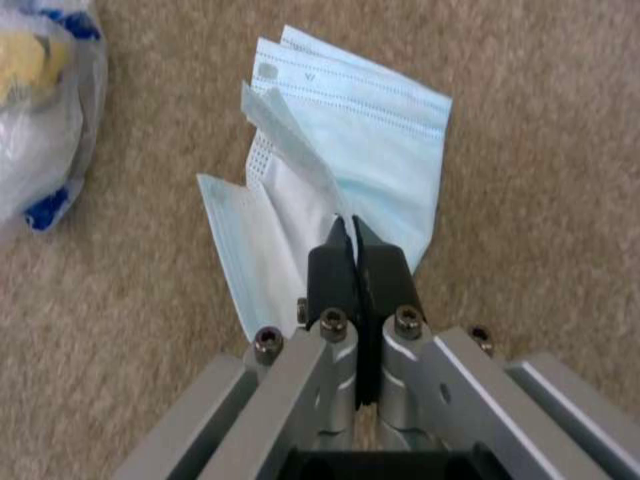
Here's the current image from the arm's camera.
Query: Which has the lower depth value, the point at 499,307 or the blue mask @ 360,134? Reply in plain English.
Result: In the depth comparison of the point at 499,307 and the blue mask @ 360,134, the closer one is the point at 499,307.
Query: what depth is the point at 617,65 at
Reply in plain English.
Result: From where the picture was taken, the point at 617,65 is about 0.142 metres away.
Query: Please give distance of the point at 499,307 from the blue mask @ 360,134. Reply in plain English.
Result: The point at 499,307 and the blue mask @ 360,134 sit about 0.083 metres from each other.
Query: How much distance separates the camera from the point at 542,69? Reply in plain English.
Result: In this image, the depth of the point at 542,69 is roughly 0.146 metres.
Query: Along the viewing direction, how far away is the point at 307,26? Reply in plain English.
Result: From the lens, the point at 307,26 is about 0.166 metres away.
